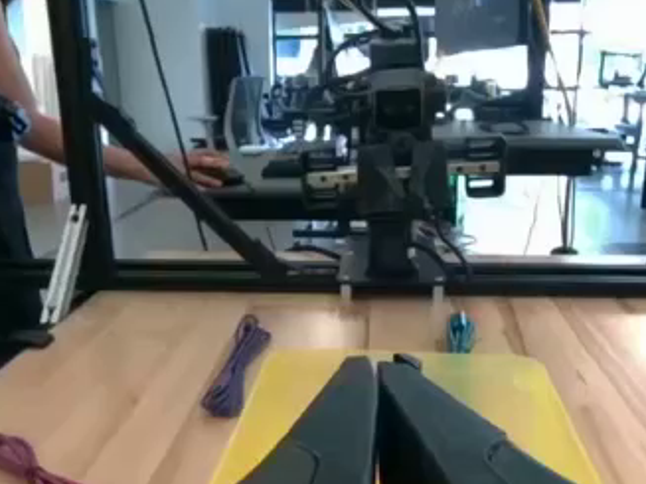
**lateral offset of the yellow tray at (532, 425) from the gripper fingers? [m] Reply in plain English.**
Estimate: 0.144m to the right.

**What's the forward offset of the yellow tray at (532, 425) from the fingertips along the tool axis? [m] Reply in plain English.**
Around 0.298m to go.

